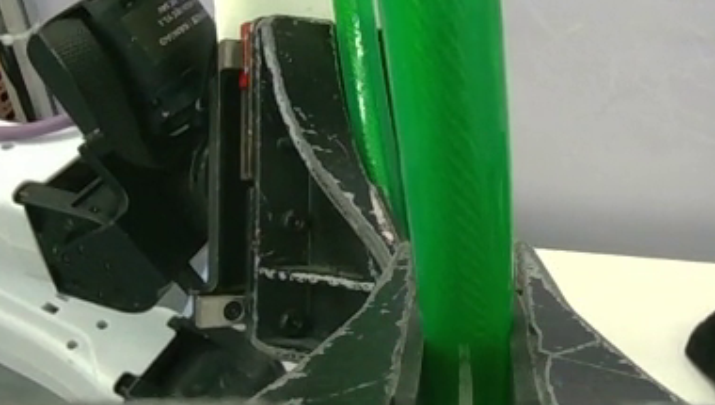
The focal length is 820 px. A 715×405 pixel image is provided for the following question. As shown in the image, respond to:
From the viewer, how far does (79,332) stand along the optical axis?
1.529 feet

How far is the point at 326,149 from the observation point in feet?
0.760

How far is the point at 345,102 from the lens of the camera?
24.1 centimetres

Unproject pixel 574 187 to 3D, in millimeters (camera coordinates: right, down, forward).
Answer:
(201, -14, 730)

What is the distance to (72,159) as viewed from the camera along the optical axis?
402 mm

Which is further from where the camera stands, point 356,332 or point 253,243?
point 253,243

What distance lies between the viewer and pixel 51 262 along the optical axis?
397 mm

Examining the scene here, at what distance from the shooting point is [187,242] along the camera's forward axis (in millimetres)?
369

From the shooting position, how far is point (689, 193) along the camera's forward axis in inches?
27.85

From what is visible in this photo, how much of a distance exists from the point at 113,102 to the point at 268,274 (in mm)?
114

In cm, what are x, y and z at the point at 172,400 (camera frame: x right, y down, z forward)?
(-9.7, 10.5, 46.1)

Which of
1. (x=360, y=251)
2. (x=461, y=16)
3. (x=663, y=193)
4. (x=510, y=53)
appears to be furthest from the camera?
(x=663, y=193)

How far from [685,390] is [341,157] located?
473 mm

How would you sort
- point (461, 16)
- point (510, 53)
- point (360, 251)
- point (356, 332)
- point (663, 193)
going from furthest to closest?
point (663, 193) > point (510, 53) > point (360, 251) > point (356, 332) > point (461, 16)

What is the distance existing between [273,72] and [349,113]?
26mm

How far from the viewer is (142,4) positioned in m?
0.308

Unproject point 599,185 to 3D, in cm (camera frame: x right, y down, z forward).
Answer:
(22.3, -1.5, 72.4)

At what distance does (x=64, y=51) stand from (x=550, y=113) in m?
0.469

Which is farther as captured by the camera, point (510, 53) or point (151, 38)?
point (510, 53)

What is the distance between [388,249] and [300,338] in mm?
53

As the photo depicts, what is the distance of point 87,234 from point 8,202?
1.94 inches

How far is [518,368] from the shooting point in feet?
0.291

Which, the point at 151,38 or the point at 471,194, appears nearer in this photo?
the point at 471,194
